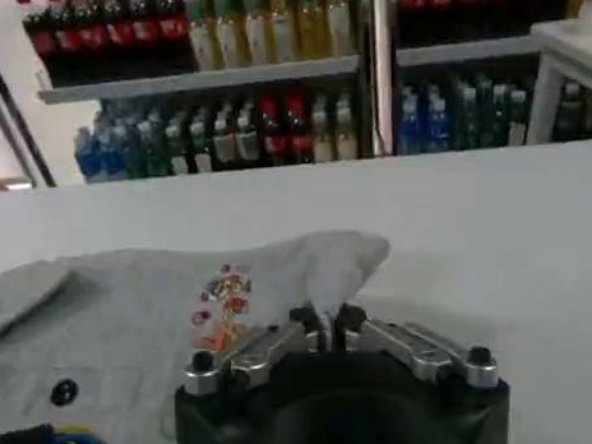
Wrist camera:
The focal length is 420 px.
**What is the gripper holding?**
A pale grey piece of cloth

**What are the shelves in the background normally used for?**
They are used to store or display goods.

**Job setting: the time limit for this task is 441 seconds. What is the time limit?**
441 seconds

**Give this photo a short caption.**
Robot handling fabric on a white table

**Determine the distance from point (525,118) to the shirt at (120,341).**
1.221m

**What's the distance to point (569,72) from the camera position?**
0.790m

